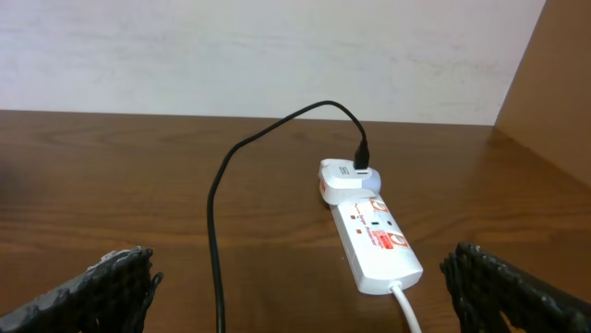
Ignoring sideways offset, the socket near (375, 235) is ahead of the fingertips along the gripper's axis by 17.6 cm.
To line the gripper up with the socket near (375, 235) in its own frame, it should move 8.3 cm to the right and 12.0 cm down.
